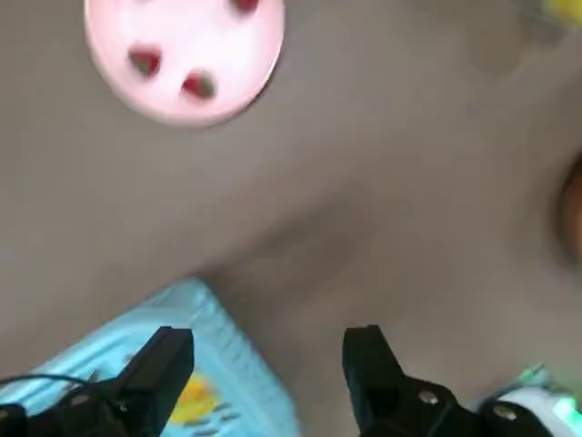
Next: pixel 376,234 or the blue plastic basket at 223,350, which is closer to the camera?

The blue plastic basket at 223,350

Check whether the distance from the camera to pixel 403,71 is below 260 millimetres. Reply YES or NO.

NO

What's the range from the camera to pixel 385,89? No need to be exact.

42 centimetres

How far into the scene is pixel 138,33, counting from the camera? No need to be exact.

37 centimetres

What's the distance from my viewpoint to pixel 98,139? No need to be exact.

40 centimetres

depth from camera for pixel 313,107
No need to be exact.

42 centimetres

